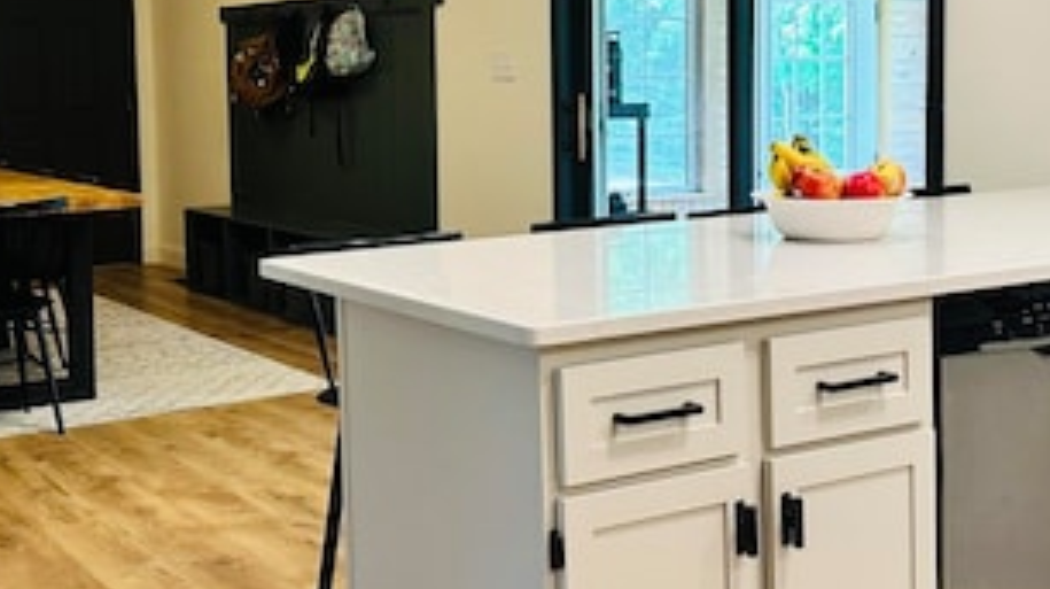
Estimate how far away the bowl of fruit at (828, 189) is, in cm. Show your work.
Endpoints: (767, 189), (909, 189)
True size ≈ 27.1 cm
Size in the image = 909 - 767 = 142 px
Focal length ≈ 1420 px
Depth = focal length * true size / size in the image = 1420 * 27.1 / 142 = 271.0 cm
